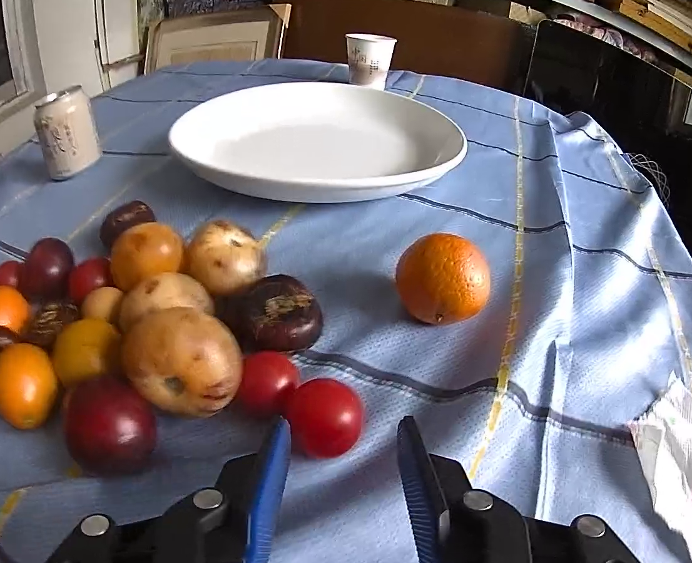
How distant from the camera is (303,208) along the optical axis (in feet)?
0.882

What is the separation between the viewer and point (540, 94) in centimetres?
111.7

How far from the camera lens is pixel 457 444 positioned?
13.4 cm

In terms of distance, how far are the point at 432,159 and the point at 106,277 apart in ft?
0.876

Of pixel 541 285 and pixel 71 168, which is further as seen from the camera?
pixel 71 168

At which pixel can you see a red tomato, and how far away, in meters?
(325, 417), 0.131 meters

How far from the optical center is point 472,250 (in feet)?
0.593

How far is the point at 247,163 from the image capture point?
12.17 inches

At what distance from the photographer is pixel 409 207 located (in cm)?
28.2

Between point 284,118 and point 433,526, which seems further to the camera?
point 284,118

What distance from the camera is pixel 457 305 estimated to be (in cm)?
17.4

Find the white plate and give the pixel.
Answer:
(430, 166)

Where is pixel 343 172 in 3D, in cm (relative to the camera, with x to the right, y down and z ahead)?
(-0.2, -8.8, 30.4)

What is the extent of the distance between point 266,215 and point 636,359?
0.849ft

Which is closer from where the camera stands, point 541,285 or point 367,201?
point 541,285

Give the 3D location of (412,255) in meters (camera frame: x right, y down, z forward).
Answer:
(0.032, -0.013, 0.184)

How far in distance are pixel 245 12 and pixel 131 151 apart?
1.240 metres

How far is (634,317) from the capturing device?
20.7cm

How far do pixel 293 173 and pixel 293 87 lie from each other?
6.87 inches
